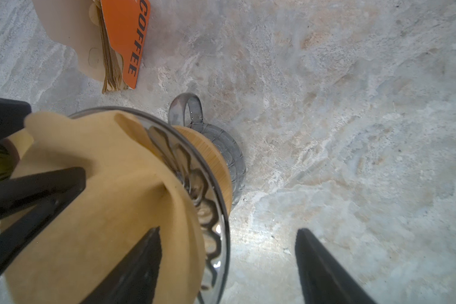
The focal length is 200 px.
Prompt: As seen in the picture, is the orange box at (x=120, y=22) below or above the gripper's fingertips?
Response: In the picture, the orange box at (x=120, y=22) is above the gripper's fingertips.

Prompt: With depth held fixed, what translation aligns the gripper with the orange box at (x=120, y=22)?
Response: Move 10.9 centimetres to the left and 8.1 centimetres up to align with the orange box at (x=120, y=22).

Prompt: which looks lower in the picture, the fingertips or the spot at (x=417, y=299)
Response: In the picture, the spot at (x=417, y=299) appears lower than the fingertips.

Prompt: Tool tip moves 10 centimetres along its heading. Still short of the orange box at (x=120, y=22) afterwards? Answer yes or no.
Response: Yes.

